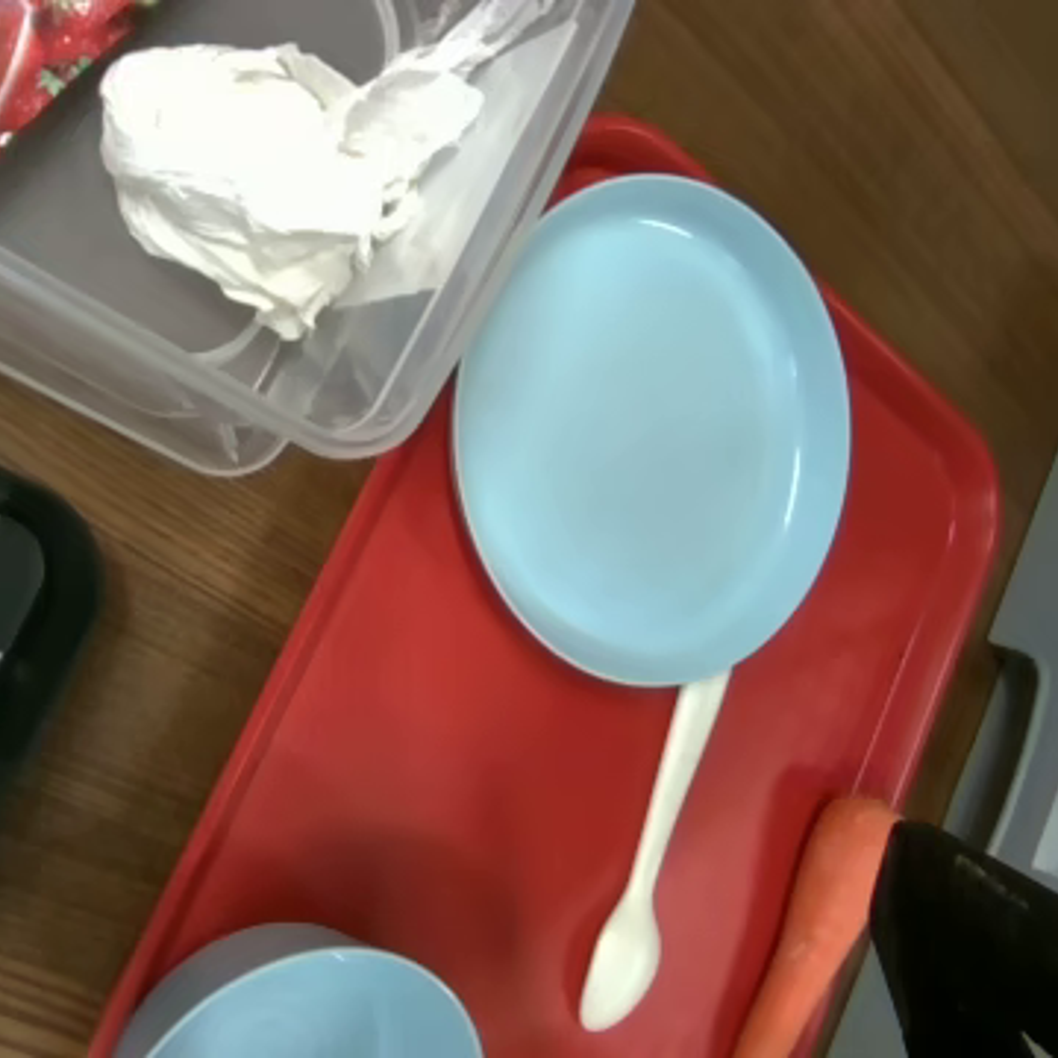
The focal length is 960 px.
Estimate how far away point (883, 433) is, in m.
0.43
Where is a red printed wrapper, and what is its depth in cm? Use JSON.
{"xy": [1, 48], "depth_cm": 24.6}
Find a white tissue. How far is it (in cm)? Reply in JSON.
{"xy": [271, 157], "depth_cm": 24.0}
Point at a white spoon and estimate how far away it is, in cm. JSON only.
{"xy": [624, 968], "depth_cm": 36.6}
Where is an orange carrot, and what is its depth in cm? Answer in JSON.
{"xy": [824, 915], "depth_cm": 39.6}
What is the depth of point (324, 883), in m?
0.32
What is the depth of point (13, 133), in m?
0.24
